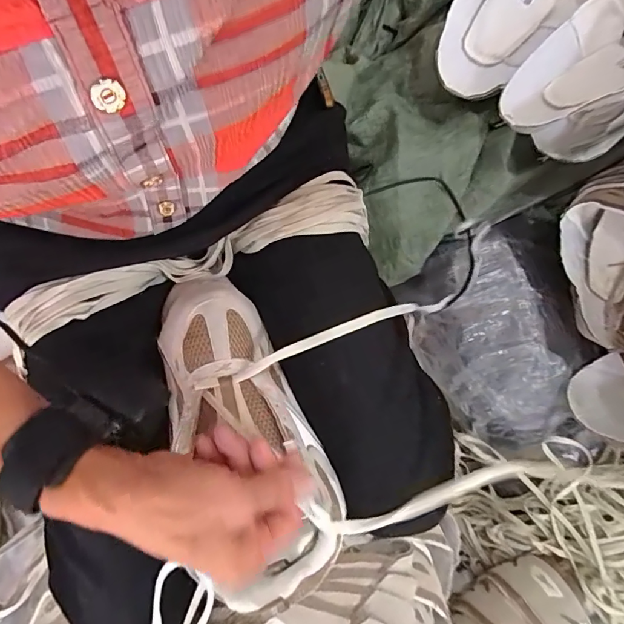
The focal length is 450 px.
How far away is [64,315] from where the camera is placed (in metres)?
0.357

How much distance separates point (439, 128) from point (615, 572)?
656 mm

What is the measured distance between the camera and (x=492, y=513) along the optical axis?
2.431 ft

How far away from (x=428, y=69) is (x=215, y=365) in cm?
59.4

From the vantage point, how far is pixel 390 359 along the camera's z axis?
0.398 metres

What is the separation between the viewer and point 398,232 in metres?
0.676

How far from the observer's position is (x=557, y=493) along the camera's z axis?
2.295 ft

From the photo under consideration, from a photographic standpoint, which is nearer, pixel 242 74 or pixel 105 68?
pixel 105 68

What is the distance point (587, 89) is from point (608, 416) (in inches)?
17.33

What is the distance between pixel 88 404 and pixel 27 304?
0.152m

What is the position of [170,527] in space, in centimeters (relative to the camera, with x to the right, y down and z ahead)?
(-7.3, 10.7, 23.3)

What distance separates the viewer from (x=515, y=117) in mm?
580

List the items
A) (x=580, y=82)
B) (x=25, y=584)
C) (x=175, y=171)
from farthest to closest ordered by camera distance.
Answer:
(x=580, y=82) → (x=25, y=584) → (x=175, y=171)

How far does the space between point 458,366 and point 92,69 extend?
64.7 centimetres

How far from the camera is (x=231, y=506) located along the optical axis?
24.4 cm

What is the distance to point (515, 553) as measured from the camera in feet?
2.341

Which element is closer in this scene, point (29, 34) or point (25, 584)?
point (29, 34)

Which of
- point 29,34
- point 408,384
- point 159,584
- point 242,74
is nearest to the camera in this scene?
point 29,34

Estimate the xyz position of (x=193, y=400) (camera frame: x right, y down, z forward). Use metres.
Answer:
(-0.093, 0.066, 0.348)

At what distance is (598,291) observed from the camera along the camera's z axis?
0.660 m

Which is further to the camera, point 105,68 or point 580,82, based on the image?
point 580,82

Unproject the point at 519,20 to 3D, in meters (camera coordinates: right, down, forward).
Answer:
(0.295, -0.420, 0.623)

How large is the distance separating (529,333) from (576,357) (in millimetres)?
80
